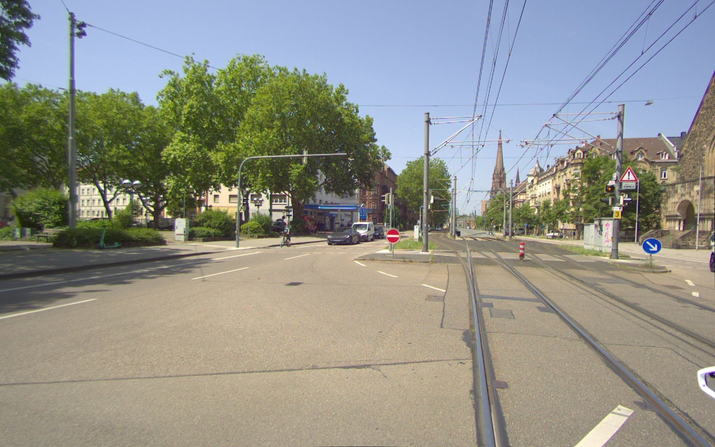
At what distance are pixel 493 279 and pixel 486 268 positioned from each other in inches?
96.4

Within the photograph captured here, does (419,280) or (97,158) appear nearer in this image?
(419,280)

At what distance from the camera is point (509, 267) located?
13.4 m

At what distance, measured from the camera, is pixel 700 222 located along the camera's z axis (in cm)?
3636

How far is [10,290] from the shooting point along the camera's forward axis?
8.81 meters

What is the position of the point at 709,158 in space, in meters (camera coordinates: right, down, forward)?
(39.12, -7.22, 41.02)

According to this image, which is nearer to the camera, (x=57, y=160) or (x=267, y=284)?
(x=267, y=284)

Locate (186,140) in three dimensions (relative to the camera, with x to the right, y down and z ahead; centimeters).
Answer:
(-2222, -1045, 4692)

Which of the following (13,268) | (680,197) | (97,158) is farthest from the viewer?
(97,158)

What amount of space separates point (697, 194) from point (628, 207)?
46.5 feet

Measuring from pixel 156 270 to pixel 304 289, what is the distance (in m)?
6.84

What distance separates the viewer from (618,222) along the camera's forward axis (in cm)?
4972

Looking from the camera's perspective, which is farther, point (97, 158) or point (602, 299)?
point (97, 158)

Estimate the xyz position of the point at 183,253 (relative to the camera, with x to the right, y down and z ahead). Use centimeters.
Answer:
(-866, 127, 1794)

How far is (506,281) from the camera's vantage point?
32.8ft

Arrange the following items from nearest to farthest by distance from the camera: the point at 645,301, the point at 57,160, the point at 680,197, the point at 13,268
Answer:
the point at 645,301 < the point at 13,268 < the point at 680,197 < the point at 57,160

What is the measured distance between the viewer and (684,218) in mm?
41567

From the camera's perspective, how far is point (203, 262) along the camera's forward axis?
15.2m

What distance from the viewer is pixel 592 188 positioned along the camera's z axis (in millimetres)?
54208

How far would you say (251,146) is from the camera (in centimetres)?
4062

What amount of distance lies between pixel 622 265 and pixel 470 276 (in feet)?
24.7

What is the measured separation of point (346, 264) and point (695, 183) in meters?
38.3

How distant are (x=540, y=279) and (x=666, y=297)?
282 cm
